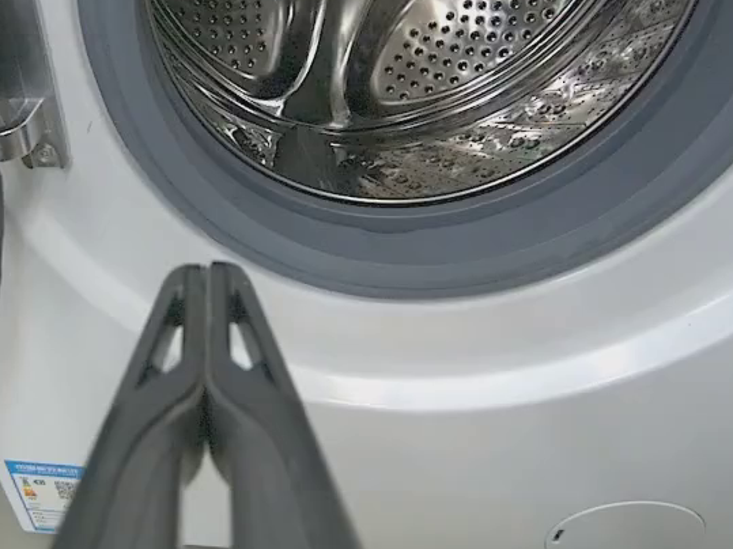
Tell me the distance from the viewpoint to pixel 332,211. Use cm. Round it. 46 centimetres
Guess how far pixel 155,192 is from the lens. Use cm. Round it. 36 centimetres
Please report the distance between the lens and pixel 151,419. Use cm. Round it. 7 centimetres
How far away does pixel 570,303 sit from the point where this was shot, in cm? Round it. 43 centimetres
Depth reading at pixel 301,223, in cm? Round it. 42 centimetres
